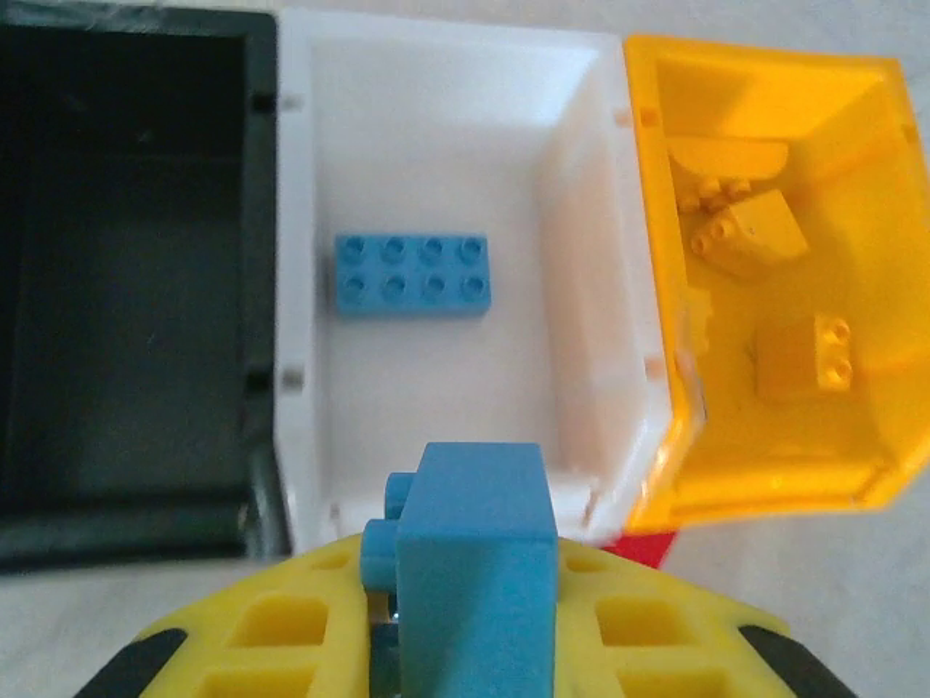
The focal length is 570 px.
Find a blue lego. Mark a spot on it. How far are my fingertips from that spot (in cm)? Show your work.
Where the fingertips would meet: pixel (461, 566), depth ~ 9.3 cm
Blue lego: pixel (388, 275), depth ~ 22.7 cm
Ahead = object depth - fingertip depth = 22.7 - 9.3 = 13.4 cm
Right of the fingertips ~ -2.8 cm
Down from the fingertips ~ -6.5 cm
Straight-line distance = sqrt(ahead**2 + right**2 + down**2) = sqrt(13.4**2 + (-2.8)**2 + (-6.5)**2) = 15.2 cm
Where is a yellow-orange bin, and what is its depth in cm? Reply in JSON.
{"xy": [782, 167], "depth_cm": 25.9}
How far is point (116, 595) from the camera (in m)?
0.220
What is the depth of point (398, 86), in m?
0.213
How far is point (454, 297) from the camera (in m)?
0.234
